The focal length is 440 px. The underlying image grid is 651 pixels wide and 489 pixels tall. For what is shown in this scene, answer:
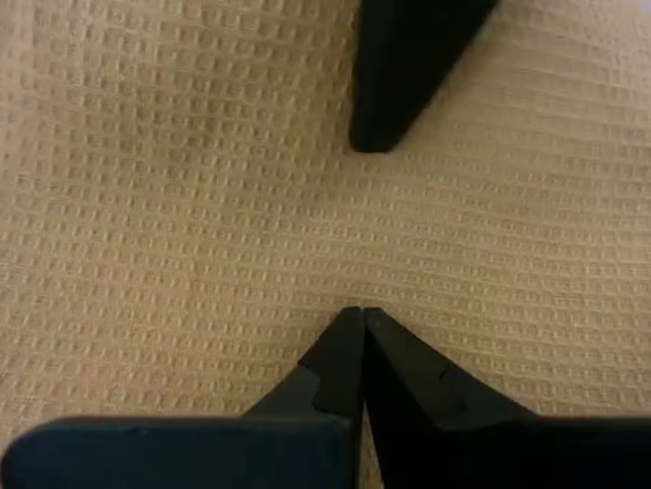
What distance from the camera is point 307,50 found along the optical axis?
0.102 metres

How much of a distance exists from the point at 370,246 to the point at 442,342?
0.109 ft

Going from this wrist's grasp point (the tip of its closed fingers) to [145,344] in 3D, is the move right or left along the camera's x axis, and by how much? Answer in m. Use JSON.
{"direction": "left", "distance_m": 0.055}

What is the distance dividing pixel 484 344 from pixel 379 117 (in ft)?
0.227

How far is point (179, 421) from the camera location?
35 mm

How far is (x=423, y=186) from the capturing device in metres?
0.128

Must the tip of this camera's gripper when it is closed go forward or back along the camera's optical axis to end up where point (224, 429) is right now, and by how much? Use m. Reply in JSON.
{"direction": "back", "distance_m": 0.075}

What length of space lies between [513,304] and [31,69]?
138 millimetres

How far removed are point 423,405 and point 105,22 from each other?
3.93 inches

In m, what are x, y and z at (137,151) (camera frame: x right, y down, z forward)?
(-0.046, -0.023, 0.108)

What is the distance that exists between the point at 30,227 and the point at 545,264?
14.2 cm

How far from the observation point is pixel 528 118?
0.418 feet

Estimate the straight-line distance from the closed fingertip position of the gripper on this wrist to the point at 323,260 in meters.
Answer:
0.023

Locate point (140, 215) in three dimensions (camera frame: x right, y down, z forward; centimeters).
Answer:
(-4.8, -0.8, 11.2)

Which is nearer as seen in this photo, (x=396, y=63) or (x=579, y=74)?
(x=396, y=63)

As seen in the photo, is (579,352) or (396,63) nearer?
(396,63)

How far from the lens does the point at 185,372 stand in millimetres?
110

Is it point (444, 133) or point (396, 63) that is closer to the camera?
point (396, 63)

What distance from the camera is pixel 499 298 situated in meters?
0.128

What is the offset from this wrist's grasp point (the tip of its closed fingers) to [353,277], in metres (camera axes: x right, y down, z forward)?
(-0.002, -0.011, 0.013)

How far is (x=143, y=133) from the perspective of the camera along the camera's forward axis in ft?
0.349

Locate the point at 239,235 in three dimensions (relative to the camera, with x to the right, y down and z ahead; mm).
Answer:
(-23, -2, 118)

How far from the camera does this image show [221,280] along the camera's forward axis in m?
0.116

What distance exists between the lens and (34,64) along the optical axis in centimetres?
9.9

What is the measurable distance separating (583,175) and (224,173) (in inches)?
4.16
